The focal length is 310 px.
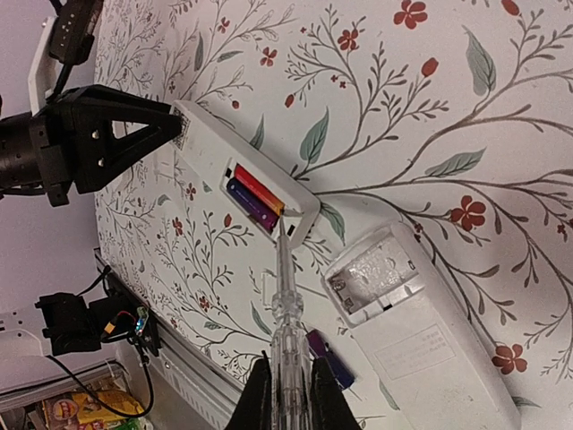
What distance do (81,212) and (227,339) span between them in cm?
47.5

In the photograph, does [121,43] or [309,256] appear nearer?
[309,256]

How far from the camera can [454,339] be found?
0.11m

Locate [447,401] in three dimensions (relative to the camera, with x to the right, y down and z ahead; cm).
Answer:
(7.4, 8.8, 11.1)

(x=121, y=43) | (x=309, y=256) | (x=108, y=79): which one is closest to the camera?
(x=309, y=256)

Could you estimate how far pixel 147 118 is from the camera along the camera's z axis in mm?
194

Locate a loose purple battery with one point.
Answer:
[326,356]

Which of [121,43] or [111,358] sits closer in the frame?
[121,43]

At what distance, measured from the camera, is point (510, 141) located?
0.10 m

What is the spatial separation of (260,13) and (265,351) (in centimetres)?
24.4

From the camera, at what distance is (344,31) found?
13.9cm

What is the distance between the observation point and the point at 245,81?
0.628 ft

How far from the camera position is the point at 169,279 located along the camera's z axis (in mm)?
312

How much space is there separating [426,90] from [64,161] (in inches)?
8.14

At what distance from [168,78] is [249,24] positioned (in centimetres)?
11.8

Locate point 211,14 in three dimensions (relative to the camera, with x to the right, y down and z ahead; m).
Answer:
(-0.062, -0.162, 0.208)

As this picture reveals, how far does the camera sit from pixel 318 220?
0.556 ft

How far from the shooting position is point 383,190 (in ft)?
0.46
